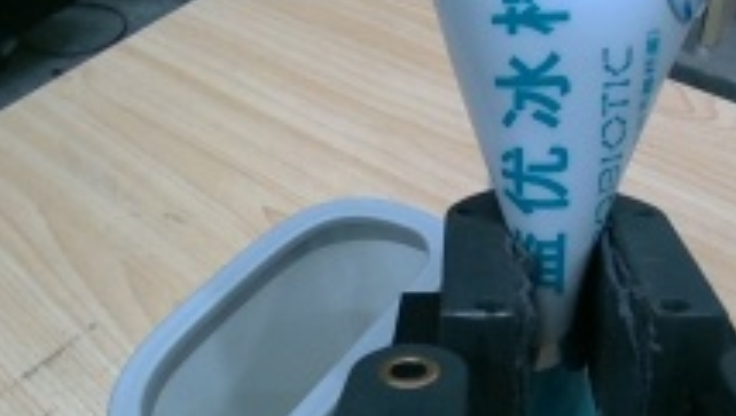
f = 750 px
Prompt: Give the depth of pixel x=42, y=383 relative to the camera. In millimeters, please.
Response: 286 millimetres

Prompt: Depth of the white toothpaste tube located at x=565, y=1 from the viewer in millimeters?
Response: 70 millimetres

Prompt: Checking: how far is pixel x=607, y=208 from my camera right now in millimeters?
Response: 86 millimetres

